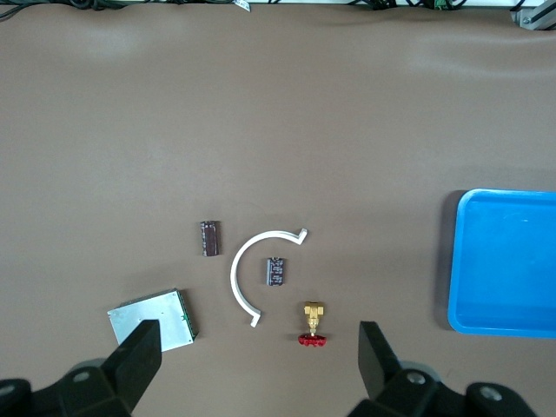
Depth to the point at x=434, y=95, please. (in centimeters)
60.6 cm.
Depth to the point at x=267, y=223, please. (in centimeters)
61.9 cm.
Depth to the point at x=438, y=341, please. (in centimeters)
63.4 cm.
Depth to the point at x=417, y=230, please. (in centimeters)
62.1 cm.
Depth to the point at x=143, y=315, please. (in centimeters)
58.9 cm.
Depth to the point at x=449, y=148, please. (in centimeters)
61.2 cm.
